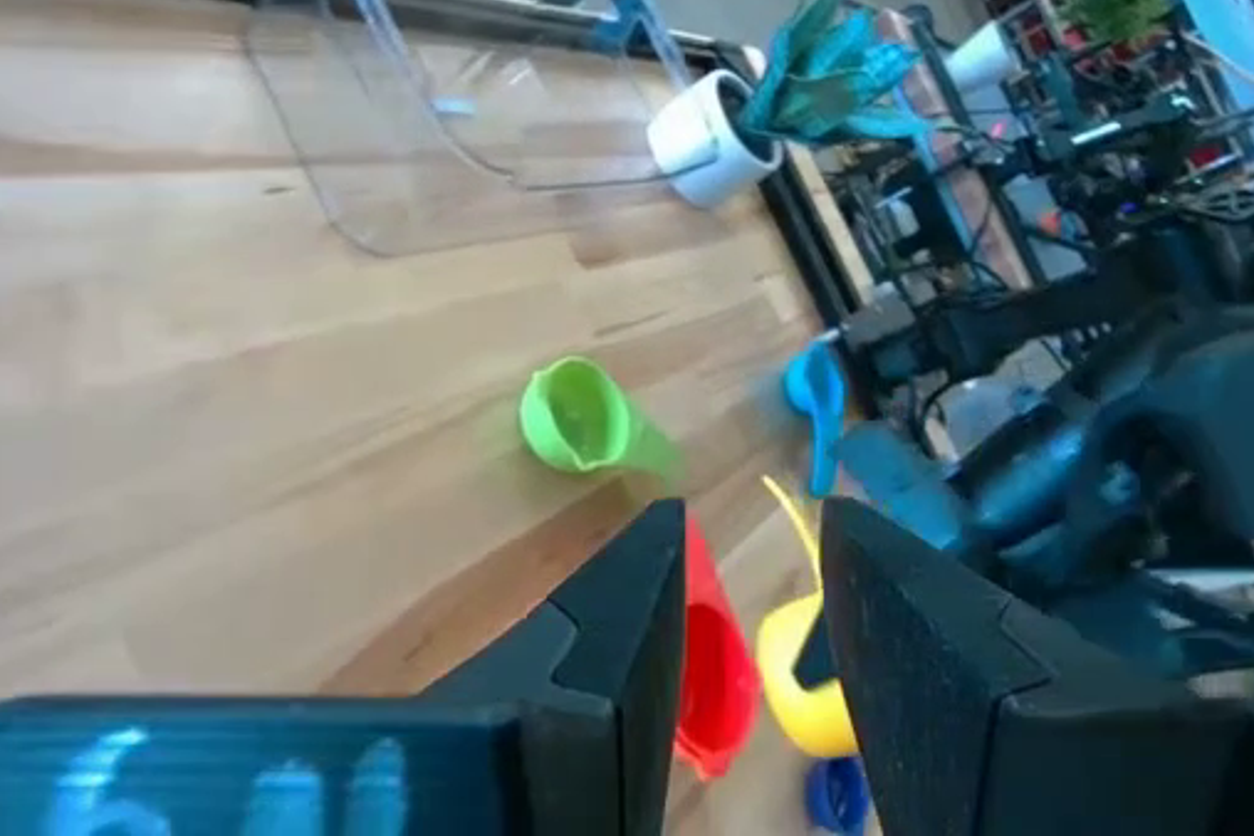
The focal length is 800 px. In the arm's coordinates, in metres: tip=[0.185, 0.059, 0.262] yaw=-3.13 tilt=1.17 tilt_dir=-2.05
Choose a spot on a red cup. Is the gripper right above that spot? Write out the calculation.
Red cup: at (720, 686)
Spot straight below the gripper: (99, 770)
Error right in the picture ≈ 0.267 m
Error up in the picture ≈ 0.072 m
Picture right, in the arm's axes = (cos(yaw), sin(yaw)) = (cos(-3.13), sin(-3.13)) = (-1.000, -0.012)
Picture up, in the arm's axes = (-sin(yaw), cos(yaw)) = (0.012, -1.000)
Move = error right · picture right + error up · picture up = 0.267 · (-1.000, -0.012) + 0.072 · (0.012, -1.000) = (-0.266, -0.075) m
Target = tip + move = (0.185, 0.059) + (-0.266, -0.075) = (-0.081, -0.016) m
Length of the move = √((-0.266)² + (-0.075)²) = 0.276 m
Lined up (within 0.02 m)? 0.276 ≥ 0.02, so no
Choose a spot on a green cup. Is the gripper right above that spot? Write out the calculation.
Green cup: at (589, 431)
Spot straight below the gripper: (99, 770)
Error right in the picture ≈ 0.184 m
Error up in the picture ≈ 0.212 m
Picture right, in the arm's axes = (cos(yaw), sin(yaw)) = (cos(-3.13), sin(-3.13)) = (-1.000, -0.012)
Picture up, in the arm's axes = (-sin(yaw), cos(yaw)) = (0.012, -1.000)
Move = error right · picture right + error up · picture up = 0.184 · (-1.000, -0.012) + 0.212 · (0.012, -1.000) = (-0.181, -0.214) m
Target = tip + move = (0.185, 0.059) + (-0.181, -0.214) = (0.004, -0.155) m
Length of the move = √((-0.181)² + (-0.214)²) = 0.280 m
Lined up (within 0.02 m)? 0.280 ≥ 0.02, so no
